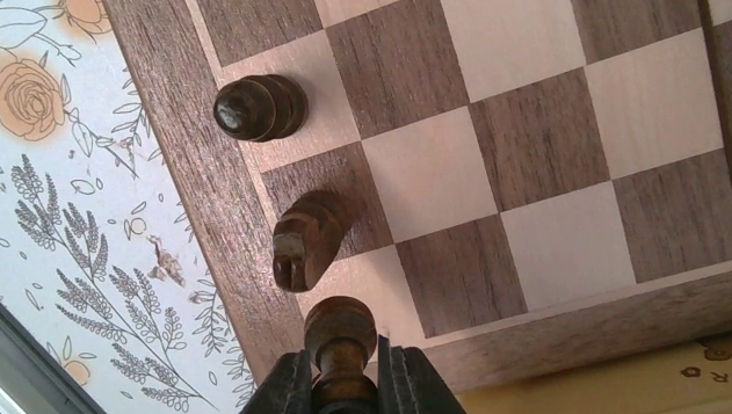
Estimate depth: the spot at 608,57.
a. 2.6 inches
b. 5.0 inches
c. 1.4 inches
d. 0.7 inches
b
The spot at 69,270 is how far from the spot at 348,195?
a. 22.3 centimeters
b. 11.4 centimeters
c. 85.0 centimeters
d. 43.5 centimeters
b
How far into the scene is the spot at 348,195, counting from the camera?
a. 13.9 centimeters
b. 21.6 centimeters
a
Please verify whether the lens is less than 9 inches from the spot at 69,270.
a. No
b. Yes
b
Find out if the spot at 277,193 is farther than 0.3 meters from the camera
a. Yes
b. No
b
